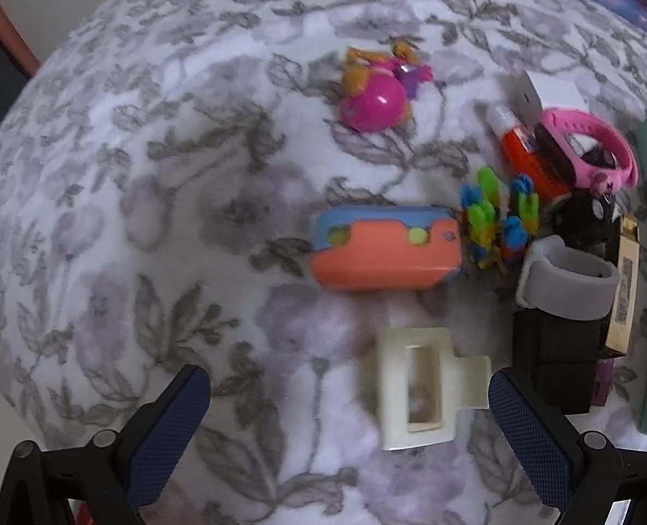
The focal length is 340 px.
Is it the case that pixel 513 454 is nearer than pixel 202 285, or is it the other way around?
pixel 513 454

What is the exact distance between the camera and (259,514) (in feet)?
0.450

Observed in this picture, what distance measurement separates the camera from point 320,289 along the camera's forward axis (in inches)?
6.71

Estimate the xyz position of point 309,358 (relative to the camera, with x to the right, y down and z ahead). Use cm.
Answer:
(-0.7, 4.7, 16.1)

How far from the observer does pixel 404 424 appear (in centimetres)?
12.1

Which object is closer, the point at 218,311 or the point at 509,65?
the point at 218,311

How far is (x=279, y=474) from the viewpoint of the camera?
144 mm

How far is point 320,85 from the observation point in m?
0.213

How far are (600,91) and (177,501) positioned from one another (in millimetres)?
425

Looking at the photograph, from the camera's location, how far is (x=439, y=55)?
210 millimetres

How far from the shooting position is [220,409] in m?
0.159

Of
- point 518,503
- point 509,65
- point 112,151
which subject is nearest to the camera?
point 518,503

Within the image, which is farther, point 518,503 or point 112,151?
point 112,151

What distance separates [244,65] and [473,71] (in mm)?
177

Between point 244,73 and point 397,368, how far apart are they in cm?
23.4

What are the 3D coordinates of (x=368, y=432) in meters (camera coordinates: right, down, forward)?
(0.021, 0.082, 0.146)

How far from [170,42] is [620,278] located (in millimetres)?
417

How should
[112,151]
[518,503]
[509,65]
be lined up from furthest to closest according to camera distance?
1. [112,151]
2. [509,65]
3. [518,503]

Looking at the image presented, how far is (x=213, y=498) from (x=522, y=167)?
25.3cm

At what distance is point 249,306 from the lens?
173mm

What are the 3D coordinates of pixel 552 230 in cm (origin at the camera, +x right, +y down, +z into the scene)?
(13.1, -1.9, 16.1)

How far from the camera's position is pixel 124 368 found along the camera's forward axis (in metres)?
0.173

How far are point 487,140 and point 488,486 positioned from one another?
0.201 metres
